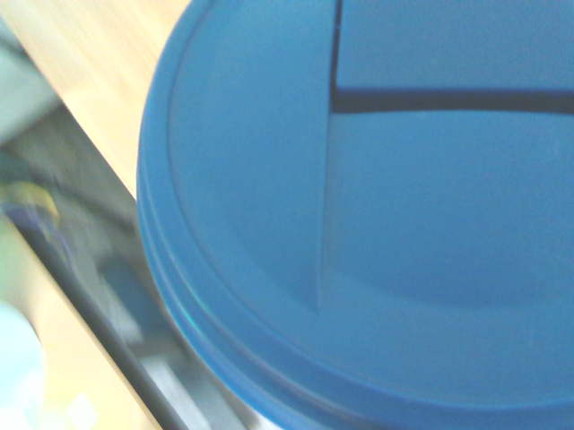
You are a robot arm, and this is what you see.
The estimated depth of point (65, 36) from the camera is 45.5 centimeters.
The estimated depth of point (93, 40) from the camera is 45.3 centimeters.
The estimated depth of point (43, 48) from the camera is 45.4 centimeters.
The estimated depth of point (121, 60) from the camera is 44.9 centimeters.
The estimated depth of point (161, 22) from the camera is 45.3 centimeters.
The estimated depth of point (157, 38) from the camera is 45.1 centimeters.
